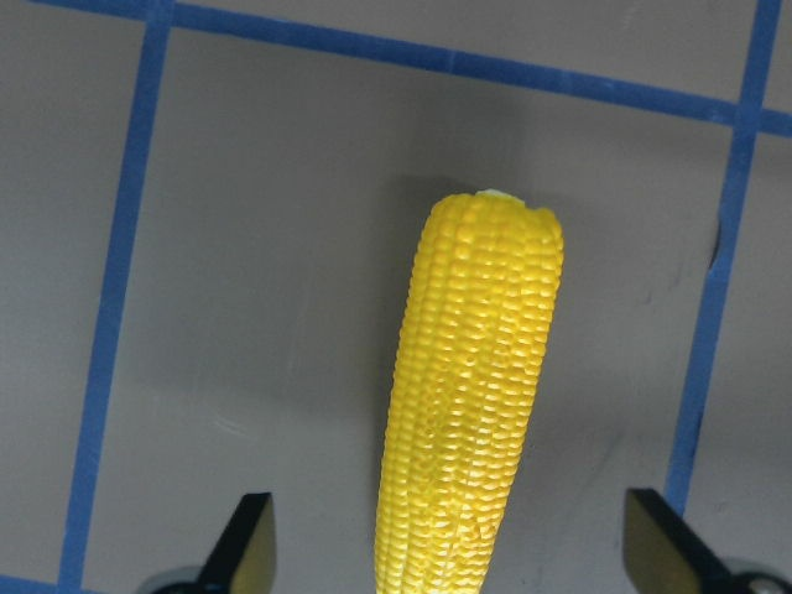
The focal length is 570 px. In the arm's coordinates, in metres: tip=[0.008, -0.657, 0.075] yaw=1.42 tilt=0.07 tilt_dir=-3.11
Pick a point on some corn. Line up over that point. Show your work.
Corn: at (477, 396)
Where the gripper would land: (438, 469)
Error right in the image ≈ 0.013 m
Error up in the image ≈ 0.024 m
Image right, in the arm's axes = (cos(yaw), sin(yaw)) = (cos(1.42), sin(1.42)) = (0.150, 0.989)
Image up, in the arm's axes = (-sin(yaw), cos(yaw)) = (-0.989, 0.150)
Move = error right * image right + error up * image up = 0.013 * (0.150, 0.989) + 0.024 * (-0.989, 0.150) = (-0.022, 0.016) m
Goal = tip + move = (0.008, -0.657) + (-0.022, 0.016) = (-0.014, -0.641) m
Distance to move = sqrt((-0.022)^2 + 0.016^2) = 0.027 m
Lined up already (within 0.02 m)? 0.027 >= 0.02, so no
